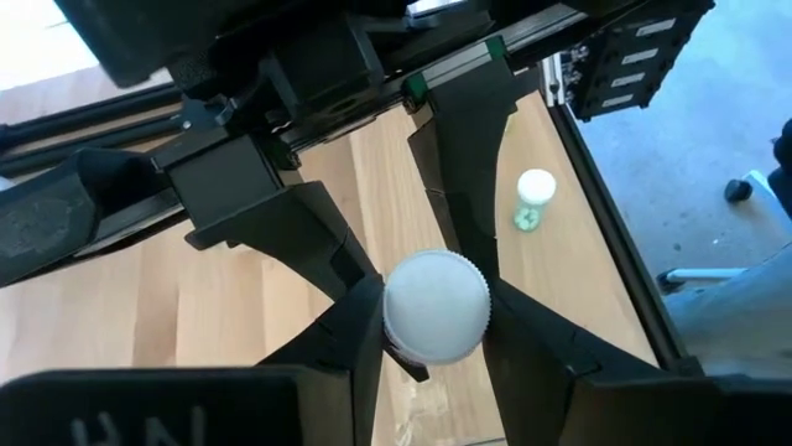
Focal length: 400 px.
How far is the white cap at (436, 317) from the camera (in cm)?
9.6
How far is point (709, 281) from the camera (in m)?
1.036
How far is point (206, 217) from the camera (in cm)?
9.8
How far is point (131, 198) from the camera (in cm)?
10.2
